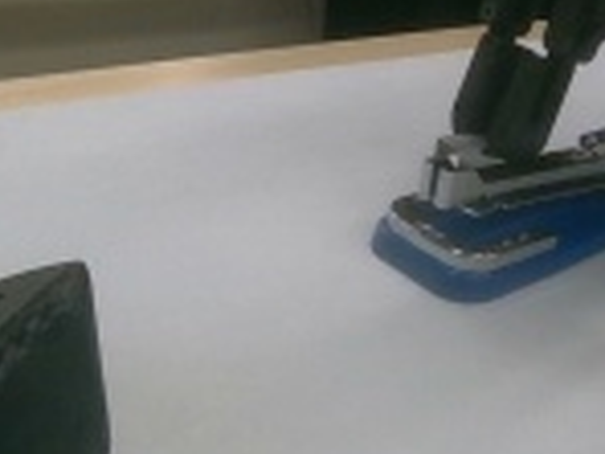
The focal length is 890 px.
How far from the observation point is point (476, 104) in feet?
1.03

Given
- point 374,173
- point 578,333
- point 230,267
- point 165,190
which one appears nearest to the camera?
point 578,333

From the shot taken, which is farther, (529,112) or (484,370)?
(529,112)

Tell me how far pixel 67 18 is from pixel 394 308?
1.41 meters

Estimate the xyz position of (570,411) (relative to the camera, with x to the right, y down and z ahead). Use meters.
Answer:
(0.080, 0.055, 0.255)

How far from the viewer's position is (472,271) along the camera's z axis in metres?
0.30

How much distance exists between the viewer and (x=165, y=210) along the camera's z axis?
351 millimetres

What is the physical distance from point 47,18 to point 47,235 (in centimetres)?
133.1

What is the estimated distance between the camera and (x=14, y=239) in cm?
32.4

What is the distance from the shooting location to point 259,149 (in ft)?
1.34

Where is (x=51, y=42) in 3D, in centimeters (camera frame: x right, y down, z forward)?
(-41.9, -31.3, 158.8)

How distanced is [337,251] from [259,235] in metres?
0.03

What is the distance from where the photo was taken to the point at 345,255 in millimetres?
330

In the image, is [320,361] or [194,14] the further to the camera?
[194,14]

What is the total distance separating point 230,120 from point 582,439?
0.25 m

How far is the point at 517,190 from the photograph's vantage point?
1.071 ft

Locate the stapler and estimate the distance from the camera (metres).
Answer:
(545,214), 0.334 metres

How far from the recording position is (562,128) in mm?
468
